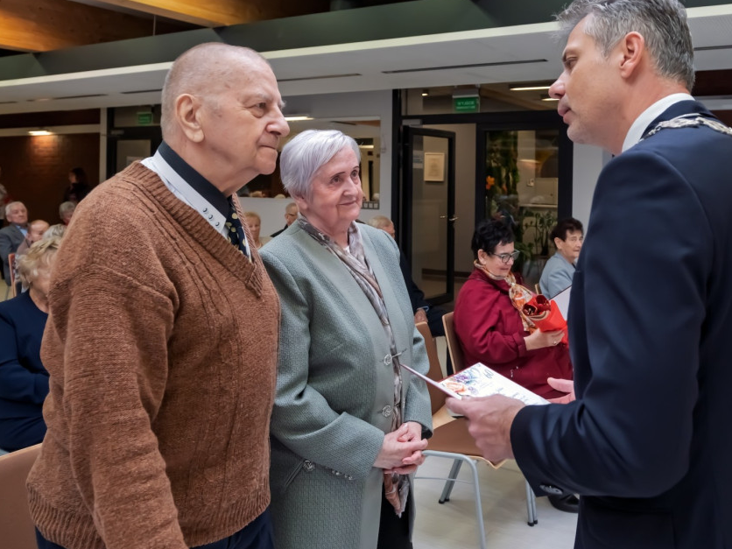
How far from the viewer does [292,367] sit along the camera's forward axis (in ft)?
6.08

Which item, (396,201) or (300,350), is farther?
(396,201)

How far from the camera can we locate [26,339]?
127 inches

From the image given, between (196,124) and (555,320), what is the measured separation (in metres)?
2.43

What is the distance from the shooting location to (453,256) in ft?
34.9

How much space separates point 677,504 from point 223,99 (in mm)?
983

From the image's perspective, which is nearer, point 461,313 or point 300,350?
point 300,350

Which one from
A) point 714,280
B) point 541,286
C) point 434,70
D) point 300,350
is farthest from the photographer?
point 434,70

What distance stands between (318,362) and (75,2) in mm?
8450

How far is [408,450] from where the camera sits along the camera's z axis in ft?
6.54

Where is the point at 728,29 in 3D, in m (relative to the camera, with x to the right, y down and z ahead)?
(2.44, -1.65, 5.05)

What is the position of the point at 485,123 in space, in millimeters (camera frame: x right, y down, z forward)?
(1409, -1785, 8917)

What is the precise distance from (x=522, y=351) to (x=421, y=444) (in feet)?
5.11

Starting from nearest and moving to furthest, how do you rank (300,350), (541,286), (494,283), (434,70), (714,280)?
(714,280), (300,350), (494,283), (541,286), (434,70)

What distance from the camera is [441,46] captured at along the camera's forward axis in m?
6.18

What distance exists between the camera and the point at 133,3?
617cm

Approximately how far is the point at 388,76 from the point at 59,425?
23.4 ft

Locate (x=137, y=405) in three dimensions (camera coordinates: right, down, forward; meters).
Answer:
(-0.35, 0.20, 1.17)

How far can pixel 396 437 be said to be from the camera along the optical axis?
1989 mm

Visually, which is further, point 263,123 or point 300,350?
point 300,350

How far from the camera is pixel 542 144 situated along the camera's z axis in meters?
8.54

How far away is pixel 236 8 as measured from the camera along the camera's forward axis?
23.3 feet

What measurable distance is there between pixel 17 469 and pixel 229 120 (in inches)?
42.4
